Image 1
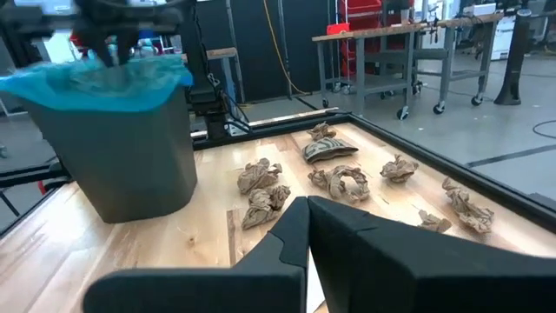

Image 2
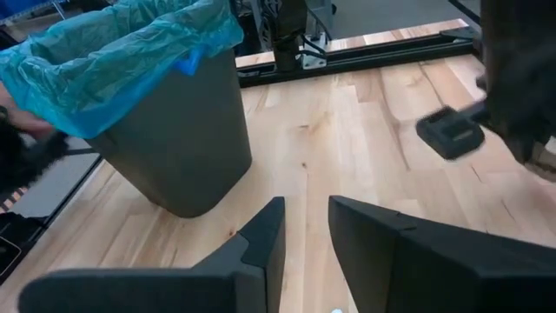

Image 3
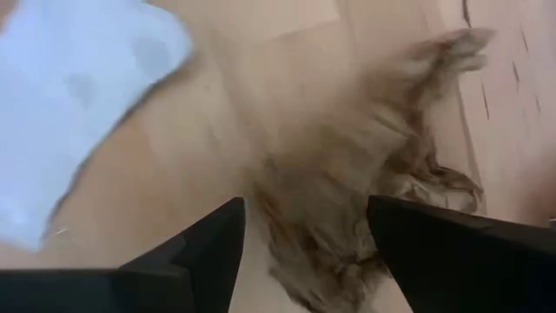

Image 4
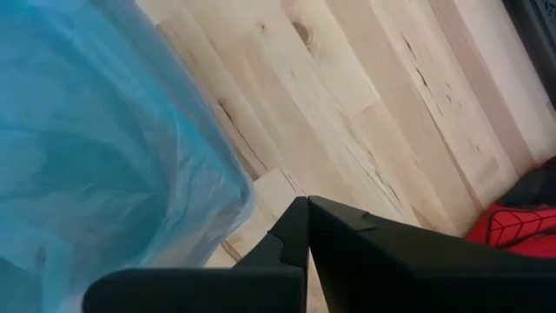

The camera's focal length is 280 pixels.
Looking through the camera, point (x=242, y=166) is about 12 in away.
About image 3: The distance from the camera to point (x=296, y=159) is 5 in.
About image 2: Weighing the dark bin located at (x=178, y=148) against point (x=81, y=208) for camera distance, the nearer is the dark bin located at (x=178, y=148).
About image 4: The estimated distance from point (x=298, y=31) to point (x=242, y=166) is 6 in.
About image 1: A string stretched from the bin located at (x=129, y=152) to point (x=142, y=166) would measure 1 in.
